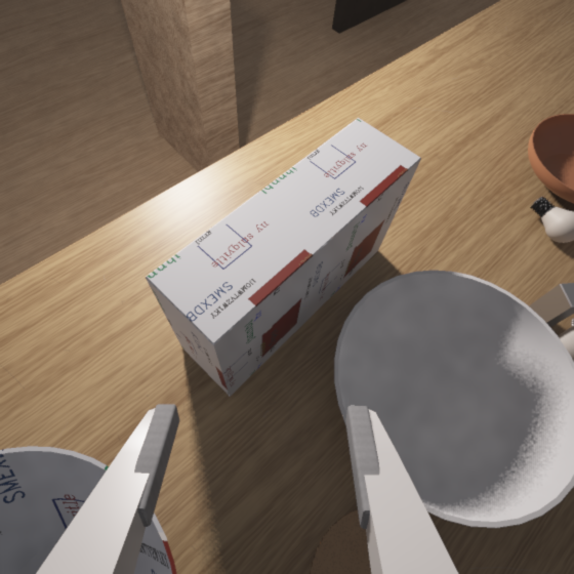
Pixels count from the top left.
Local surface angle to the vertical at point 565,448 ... 22 deg
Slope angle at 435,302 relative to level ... 52 deg
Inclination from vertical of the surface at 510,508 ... 21 deg
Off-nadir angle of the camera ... 28 deg
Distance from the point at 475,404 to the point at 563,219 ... 20.9cm
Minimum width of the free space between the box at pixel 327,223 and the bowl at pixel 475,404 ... 2.9cm
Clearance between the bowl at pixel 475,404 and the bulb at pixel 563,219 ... 13.1cm
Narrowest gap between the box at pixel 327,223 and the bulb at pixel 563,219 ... 17.0cm
